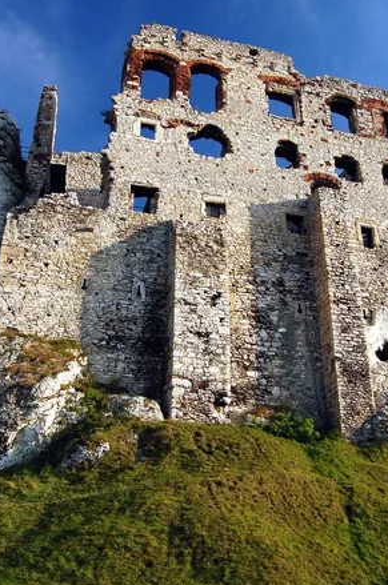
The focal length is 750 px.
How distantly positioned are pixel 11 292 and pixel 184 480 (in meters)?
9.14

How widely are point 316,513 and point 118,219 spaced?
43.1 ft

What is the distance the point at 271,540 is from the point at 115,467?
15.8 ft

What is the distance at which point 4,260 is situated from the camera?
24552mm

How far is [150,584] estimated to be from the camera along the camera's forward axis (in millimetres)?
14970

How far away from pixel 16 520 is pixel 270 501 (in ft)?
19.6

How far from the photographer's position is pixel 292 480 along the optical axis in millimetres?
19428

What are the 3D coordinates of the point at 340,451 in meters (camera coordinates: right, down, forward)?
(4.35, 4.71, 22.06)

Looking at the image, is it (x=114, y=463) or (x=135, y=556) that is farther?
(x=114, y=463)

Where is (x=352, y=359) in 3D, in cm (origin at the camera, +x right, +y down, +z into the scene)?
(524, 220, 2452)

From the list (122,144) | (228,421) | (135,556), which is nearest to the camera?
(135,556)

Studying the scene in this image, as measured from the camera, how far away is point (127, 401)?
858 inches

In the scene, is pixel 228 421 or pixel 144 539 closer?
pixel 144 539

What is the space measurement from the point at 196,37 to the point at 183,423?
1904 centimetres

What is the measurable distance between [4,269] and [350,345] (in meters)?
11.6

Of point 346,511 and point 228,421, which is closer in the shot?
point 346,511

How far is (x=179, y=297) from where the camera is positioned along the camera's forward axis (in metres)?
24.1

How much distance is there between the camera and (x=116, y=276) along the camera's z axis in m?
25.6

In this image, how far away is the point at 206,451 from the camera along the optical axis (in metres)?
20.3

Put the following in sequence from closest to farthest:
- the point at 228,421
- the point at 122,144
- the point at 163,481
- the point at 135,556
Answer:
1. the point at 135,556
2. the point at 163,481
3. the point at 228,421
4. the point at 122,144

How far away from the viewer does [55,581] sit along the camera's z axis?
14.9 metres

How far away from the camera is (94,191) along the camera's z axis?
31898 millimetres

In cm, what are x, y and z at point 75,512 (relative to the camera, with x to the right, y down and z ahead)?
(-271, 504, 1724)
